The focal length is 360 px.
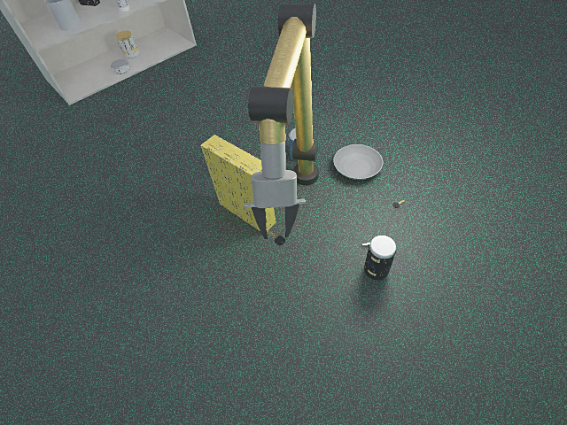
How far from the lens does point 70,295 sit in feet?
3.449

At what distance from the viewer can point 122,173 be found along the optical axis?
4.424ft

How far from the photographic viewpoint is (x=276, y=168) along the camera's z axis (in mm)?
732

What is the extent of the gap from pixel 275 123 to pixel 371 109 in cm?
91.4

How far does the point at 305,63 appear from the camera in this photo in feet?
2.819

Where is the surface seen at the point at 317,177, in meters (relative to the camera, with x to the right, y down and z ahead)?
(0.119, -0.122, 1.250)

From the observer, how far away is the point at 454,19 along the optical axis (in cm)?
188.2

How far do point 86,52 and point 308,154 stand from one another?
4.743ft

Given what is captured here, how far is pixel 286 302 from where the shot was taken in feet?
3.259

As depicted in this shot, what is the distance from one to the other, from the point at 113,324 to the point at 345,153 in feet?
3.036

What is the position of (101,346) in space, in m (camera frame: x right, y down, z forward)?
(-0.484, 0.357, 0.953)

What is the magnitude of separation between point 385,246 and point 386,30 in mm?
1422

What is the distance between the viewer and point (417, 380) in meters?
0.853

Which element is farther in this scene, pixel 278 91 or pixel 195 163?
pixel 195 163

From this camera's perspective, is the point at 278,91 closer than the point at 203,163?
Yes

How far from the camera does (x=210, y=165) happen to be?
105.7cm

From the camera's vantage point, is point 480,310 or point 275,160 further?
point 480,310

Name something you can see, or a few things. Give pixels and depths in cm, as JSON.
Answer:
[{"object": "box", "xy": [234, 178], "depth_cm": 100.8}, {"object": "bowl", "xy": [358, 161], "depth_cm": 129.7}, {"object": "jar", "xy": [379, 257], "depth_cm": 91.8}]
